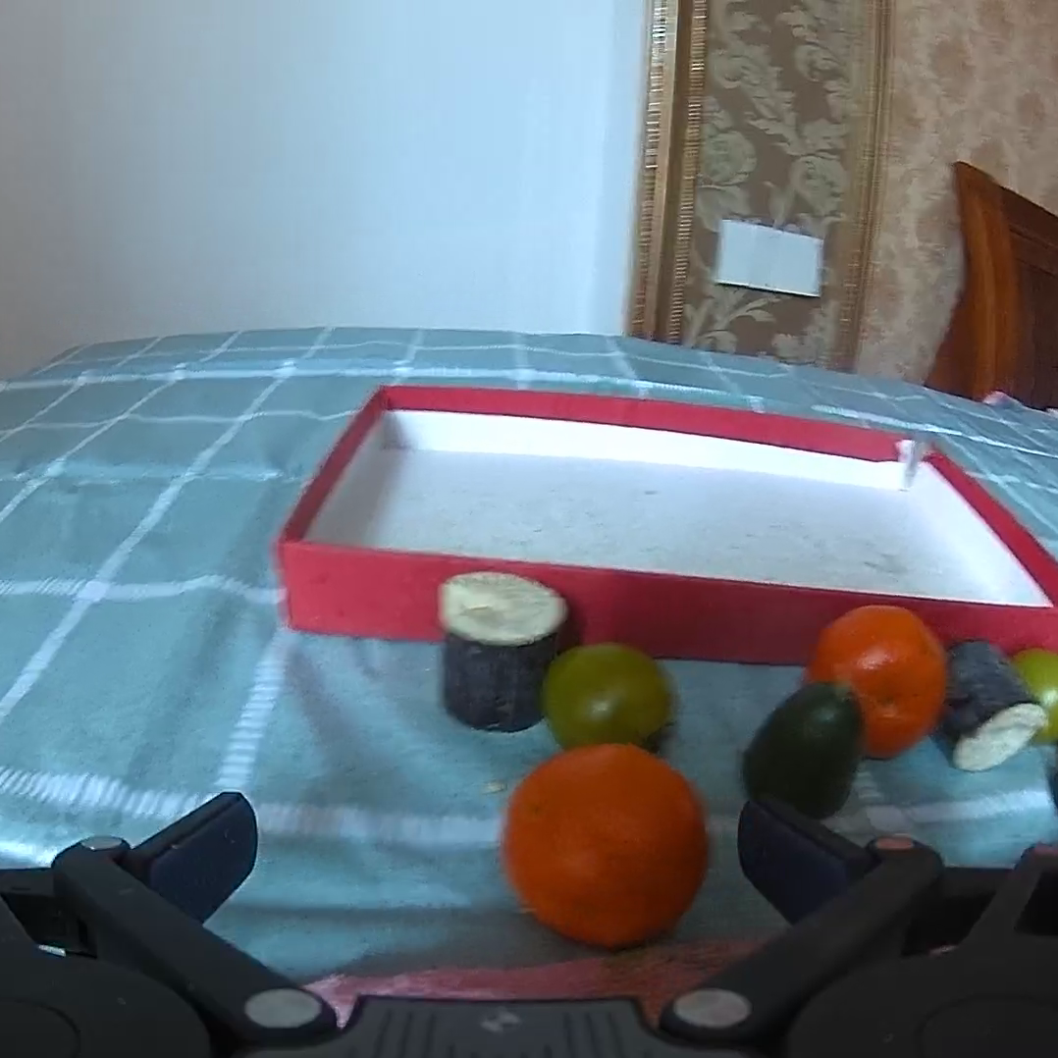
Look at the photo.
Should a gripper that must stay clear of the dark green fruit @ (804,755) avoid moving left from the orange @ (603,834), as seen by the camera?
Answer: no
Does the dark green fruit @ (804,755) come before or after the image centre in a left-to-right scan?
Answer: after
